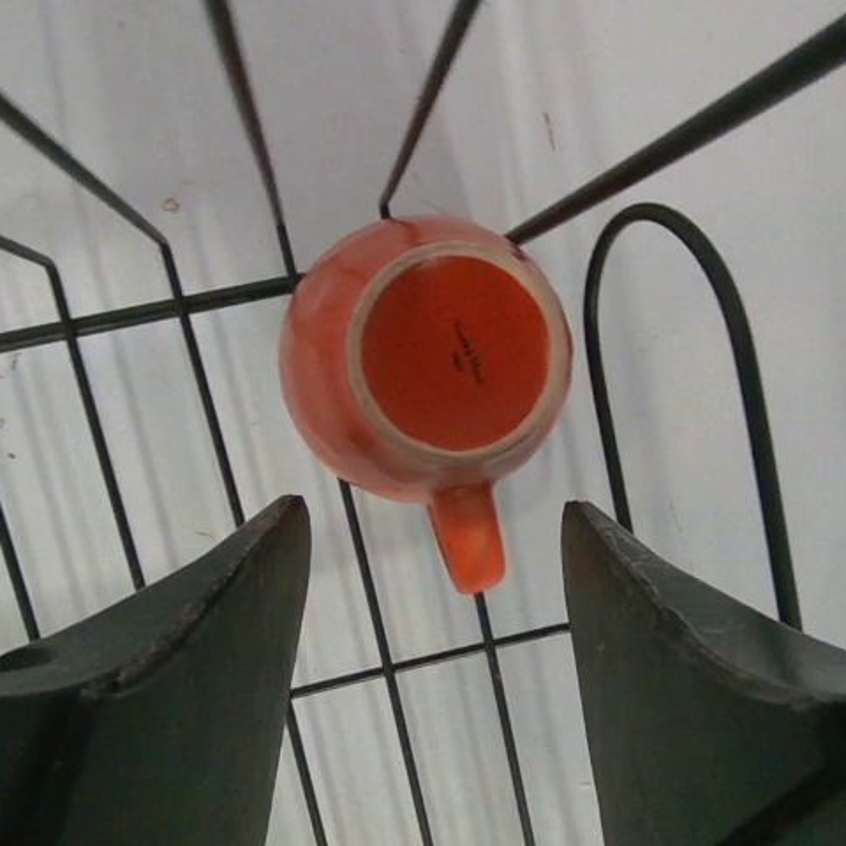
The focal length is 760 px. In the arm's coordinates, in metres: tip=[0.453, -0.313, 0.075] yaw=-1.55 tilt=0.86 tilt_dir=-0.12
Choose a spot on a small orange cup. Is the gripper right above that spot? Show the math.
Small orange cup: pixel (429, 362)
Where the gripper would land: (428, 514)
Gap right in the picture ≈ -0.002 m
Gap up in the picture ≈ 0.028 m
Picture right, in the arm's axes = (cos(yaw), sin(yaw)) = (cos(-1.55), sin(-1.55)) = (0.021, -1.000)
Picture up, in the arm's axes = (-sin(yaw), cos(yaw)) = (1.000, 0.021)
Move = gap right · picture right + gap up · picture up = -0.002 · (0.021, -1.000) + 0.028 · (1.000, 0.021) = (0.028, 0.003) m
New position = tip + move = (0.453, -0.313) + (0.028, 0.003) = (0.481, -0.310) m
Distance to move = √(0.028² + 0.003²) = 0.028 m
Lined up (within 0.02 m)? 0.028 ≥ 0.02, so no
